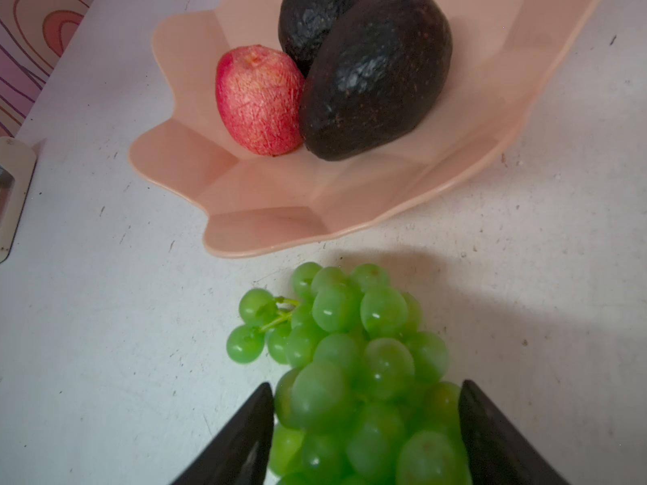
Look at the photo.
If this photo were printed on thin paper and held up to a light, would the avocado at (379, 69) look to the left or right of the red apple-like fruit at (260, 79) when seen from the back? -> Left.
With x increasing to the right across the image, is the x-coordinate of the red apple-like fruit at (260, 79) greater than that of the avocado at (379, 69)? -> No.
